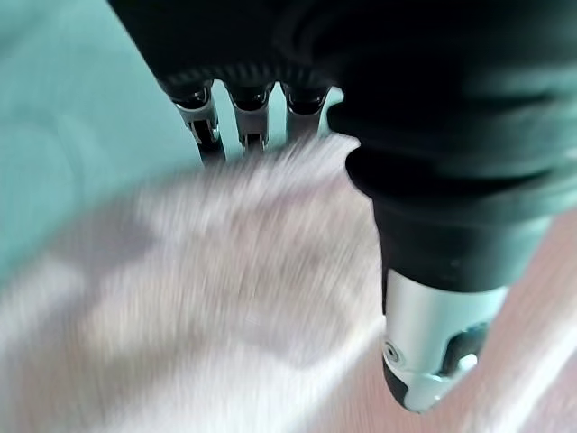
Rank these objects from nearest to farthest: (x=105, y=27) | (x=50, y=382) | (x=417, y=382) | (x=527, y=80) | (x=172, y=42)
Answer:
(x=527, y=80), (x=172, y=42), (x=417, y=382), (x=50, y=382), (x=105, y=27)

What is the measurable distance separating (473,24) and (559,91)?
0.02 metres

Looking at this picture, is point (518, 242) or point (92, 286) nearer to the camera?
point (518, 242)

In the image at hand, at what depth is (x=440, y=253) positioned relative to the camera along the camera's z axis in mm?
63

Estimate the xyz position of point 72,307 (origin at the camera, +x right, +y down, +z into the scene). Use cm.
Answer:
(-10.2, 3.4, 12.9)

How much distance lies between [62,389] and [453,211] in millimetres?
162

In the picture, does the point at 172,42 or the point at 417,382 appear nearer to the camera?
the point at 172,42

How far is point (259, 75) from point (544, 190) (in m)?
0.07

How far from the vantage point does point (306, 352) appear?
0.397 ft

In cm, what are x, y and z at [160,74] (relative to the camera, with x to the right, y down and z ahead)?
(-3.9, -4.6, 8.3)

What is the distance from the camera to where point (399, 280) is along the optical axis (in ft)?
0.25

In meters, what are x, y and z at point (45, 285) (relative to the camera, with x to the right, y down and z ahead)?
(-0.116, 0.025, 0.130)

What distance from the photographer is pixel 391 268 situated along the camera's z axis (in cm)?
7.8

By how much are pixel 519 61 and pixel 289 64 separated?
0.04 m

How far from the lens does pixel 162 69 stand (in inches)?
3.12

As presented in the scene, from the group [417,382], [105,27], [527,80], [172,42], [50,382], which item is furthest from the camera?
[105,27]

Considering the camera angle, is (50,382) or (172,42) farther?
(50,382)

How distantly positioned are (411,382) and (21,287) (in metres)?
0.17

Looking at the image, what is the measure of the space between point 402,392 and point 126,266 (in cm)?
12.6

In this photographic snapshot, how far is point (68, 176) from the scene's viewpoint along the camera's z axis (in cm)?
19.4

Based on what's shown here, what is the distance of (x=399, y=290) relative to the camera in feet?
0.26

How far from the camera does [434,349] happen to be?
0.08 m

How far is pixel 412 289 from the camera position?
75 mm
